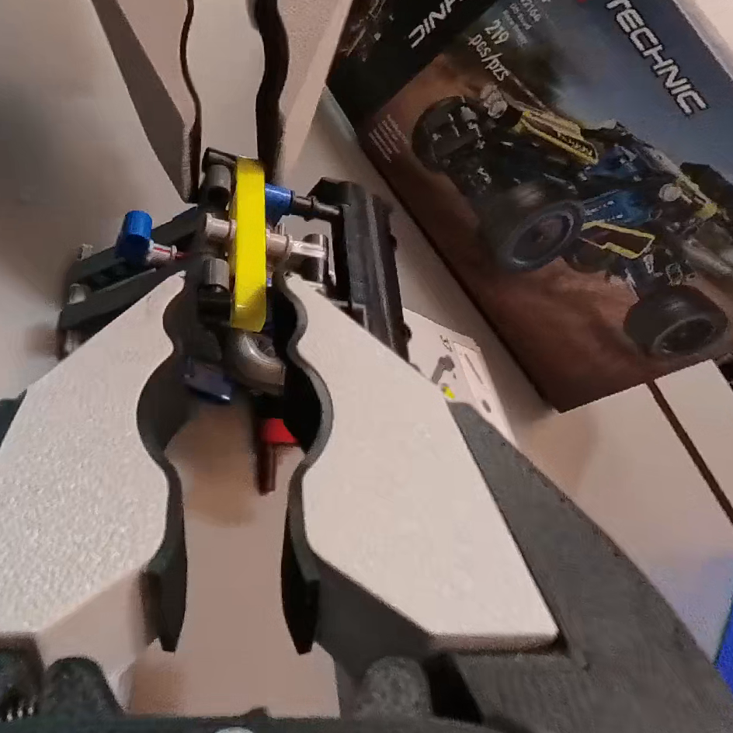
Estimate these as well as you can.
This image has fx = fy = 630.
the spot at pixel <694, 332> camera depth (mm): 325
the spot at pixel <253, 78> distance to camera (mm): 300
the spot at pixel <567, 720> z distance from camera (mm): 64
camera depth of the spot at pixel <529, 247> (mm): 335
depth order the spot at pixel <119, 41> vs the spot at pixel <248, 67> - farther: spot at pixel <248, 67>
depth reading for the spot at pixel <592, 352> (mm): 347
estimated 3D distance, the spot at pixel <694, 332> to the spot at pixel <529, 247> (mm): 80
